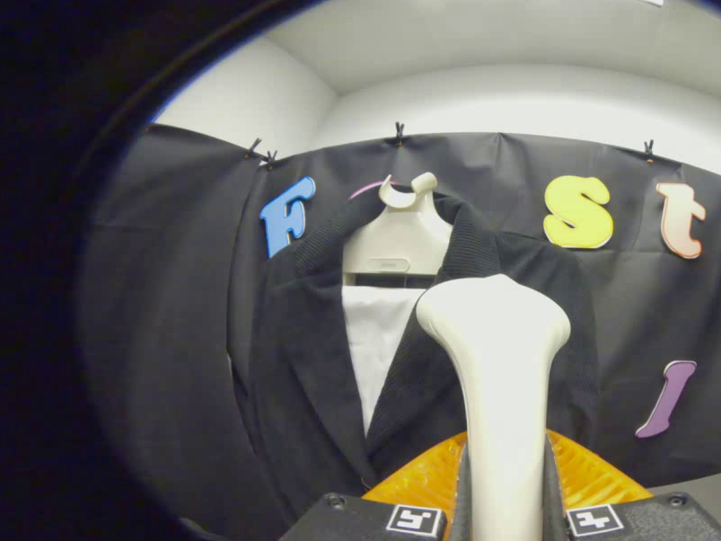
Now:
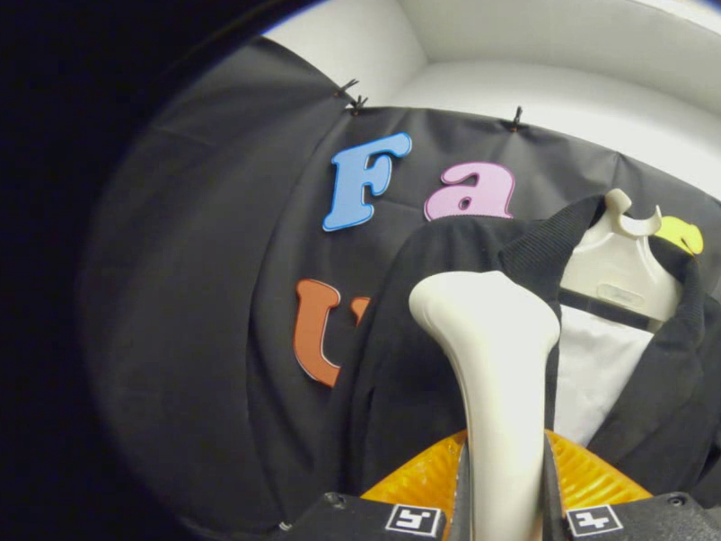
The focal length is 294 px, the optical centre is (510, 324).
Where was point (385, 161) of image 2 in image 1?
[298, 205]
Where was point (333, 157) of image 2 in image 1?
[260, 213]
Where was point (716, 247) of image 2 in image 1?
[628, 193]
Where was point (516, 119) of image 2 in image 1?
[399, 134]
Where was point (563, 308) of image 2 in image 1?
[345, 290]
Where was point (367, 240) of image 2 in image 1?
hidden
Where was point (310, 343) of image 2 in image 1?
hidden
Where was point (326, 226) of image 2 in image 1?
hidden
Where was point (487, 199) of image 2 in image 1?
hidden
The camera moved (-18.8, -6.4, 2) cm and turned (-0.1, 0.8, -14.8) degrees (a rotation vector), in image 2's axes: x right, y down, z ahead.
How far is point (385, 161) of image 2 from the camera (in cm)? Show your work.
Same point in image 1: (298, 205)
Lens distortion: too large to triangulate
Depth ≈ 62.1 cm
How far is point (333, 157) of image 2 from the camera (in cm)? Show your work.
Same point in image 1: (260, 213)
Lens distortion: too large to triangulate
Depth ≈ 60.7 cm
